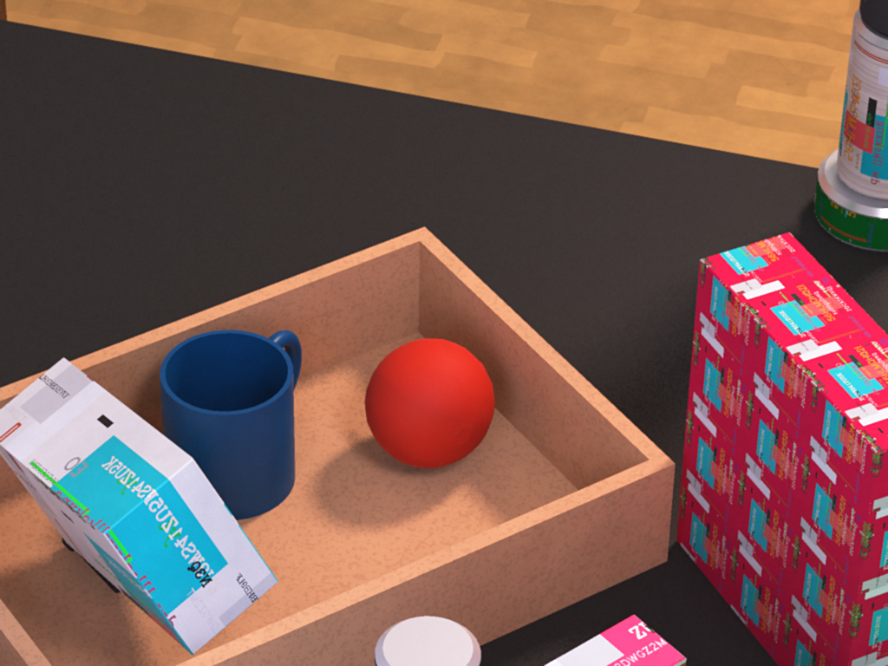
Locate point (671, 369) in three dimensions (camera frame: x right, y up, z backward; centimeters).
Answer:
(14.1, -2.3, -193.4)

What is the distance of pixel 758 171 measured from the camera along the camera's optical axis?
2.099m

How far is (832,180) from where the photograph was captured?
2.032 m

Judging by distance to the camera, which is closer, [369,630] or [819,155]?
[369,630]

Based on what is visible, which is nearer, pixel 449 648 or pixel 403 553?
pixel 449 648

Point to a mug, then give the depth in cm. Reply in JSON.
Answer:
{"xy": [238, 439], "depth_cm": 177.8}

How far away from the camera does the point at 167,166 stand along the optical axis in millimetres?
2093

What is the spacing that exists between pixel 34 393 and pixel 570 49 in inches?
72.74

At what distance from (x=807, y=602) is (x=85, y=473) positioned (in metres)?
0.393

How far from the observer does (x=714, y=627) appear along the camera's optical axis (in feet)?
5.768

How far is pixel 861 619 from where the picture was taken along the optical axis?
1637mm

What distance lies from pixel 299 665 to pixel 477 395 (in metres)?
0.229

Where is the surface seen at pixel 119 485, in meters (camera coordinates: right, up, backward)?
(-0.170, -0.079, -1.627)

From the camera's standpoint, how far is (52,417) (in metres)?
1.705

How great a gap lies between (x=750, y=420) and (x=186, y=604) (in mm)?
319

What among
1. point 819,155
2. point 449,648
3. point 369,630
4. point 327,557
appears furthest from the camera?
point 819,155

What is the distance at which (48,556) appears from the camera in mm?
1791

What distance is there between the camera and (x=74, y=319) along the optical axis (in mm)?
1964
